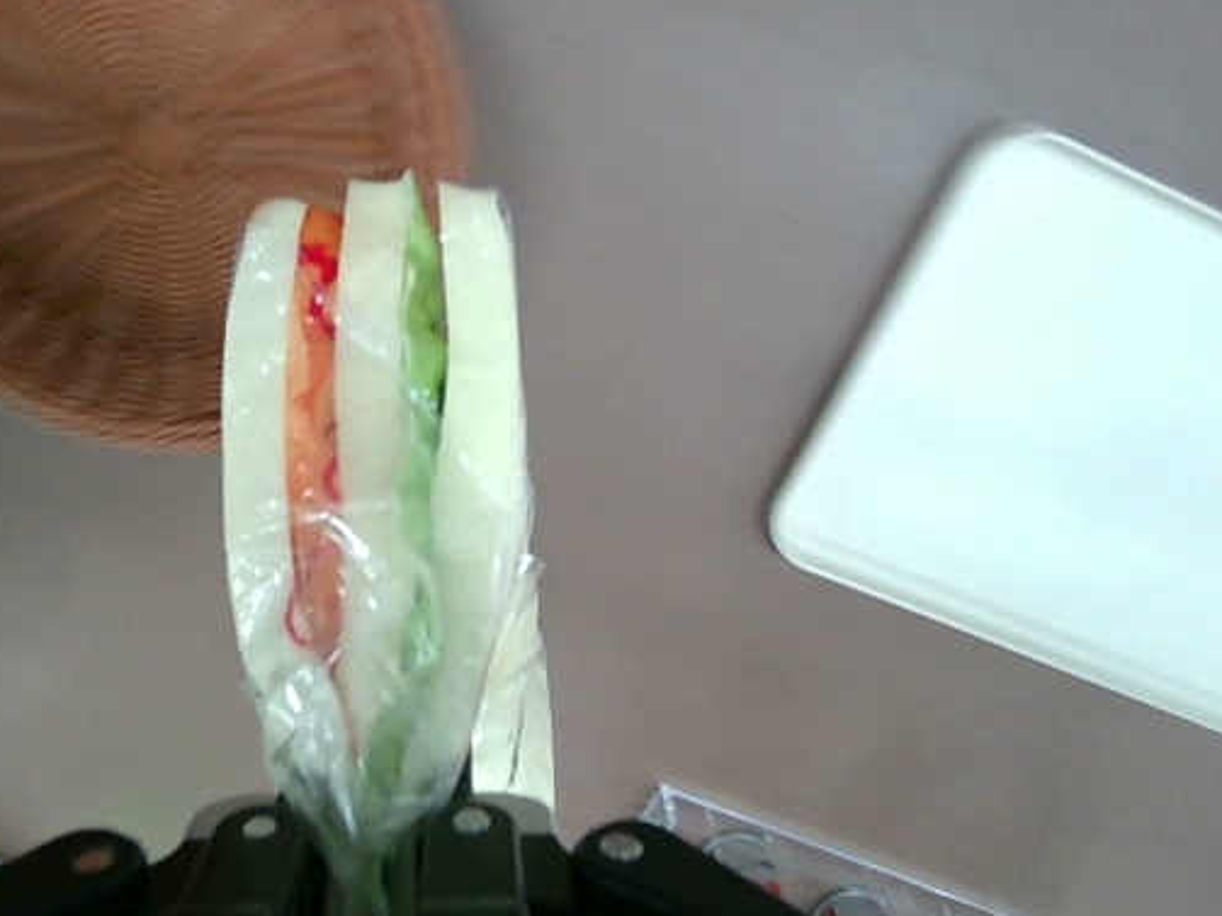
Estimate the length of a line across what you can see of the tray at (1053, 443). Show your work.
Actual size ≈ 27.4 cm
Edge pixels: (1015, 651), (1192, 201)
Size in the image = √((1192 - 1015)² + (651 - 201)²) = 484 px
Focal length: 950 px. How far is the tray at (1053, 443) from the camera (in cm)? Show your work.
Depth = focal length · actual size / size in the image = 950 · 27.4 / 484 = 53.8 cm
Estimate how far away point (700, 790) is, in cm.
61.1
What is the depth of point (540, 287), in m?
0.502
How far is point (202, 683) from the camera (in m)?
0.586
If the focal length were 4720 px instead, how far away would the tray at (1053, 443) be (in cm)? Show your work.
Depth = focal length · actual size / size in the image = 4720 · 27.4 / 484 = 267.2 cm
